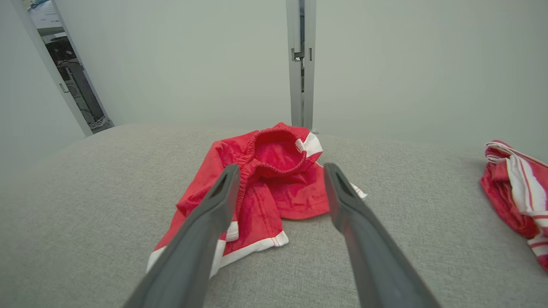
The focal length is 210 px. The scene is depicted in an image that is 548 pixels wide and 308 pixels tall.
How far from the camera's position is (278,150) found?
11.32 inches

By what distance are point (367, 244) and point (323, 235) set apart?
170 millimetres

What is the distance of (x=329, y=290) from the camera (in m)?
0.181

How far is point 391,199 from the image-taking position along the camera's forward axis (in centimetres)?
26.0

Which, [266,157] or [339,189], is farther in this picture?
[266,157]

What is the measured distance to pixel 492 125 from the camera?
0.569 meters

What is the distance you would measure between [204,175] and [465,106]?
0.712 metres

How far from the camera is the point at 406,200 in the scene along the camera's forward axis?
25.7 centimetres

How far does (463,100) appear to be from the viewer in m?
0.562

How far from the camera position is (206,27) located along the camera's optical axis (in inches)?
26.42

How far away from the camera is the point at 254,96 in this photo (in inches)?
29.57

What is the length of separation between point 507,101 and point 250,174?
28.58 inches

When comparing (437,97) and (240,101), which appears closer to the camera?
(437,97)

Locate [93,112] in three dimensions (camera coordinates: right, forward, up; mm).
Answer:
(-1393, 1602, 313)

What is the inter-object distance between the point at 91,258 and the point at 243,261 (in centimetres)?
17.4

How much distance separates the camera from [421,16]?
0.497 meters

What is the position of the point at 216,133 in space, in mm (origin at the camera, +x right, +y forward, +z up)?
(-126, 472, 42)

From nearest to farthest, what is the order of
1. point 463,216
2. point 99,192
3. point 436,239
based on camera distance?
point 436,239 → point 463,216 → point 99,192

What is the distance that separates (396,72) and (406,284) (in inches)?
25.96

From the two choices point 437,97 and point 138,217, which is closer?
point 138,217

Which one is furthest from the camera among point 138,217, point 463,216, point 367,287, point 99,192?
point 99,192

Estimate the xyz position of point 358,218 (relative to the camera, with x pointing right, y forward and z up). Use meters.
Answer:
(0.031, 0.075, -0.024)

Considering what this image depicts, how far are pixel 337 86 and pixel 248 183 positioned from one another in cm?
51.8
